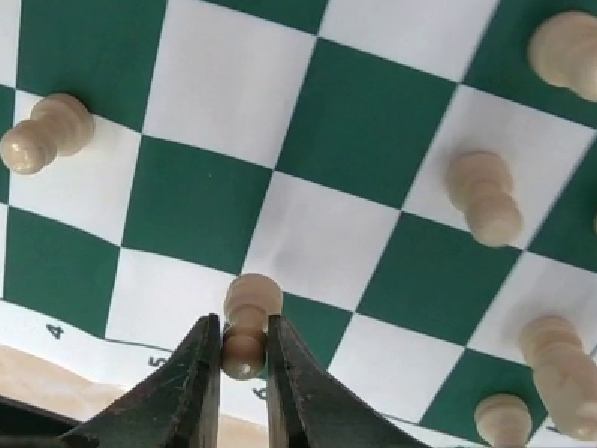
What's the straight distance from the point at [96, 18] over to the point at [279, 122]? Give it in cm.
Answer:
5.3
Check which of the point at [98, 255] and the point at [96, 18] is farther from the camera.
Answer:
point at [98, 255]
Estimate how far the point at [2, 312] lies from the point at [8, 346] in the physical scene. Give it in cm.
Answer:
1.6
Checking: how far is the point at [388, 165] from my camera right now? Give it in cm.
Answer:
16.0
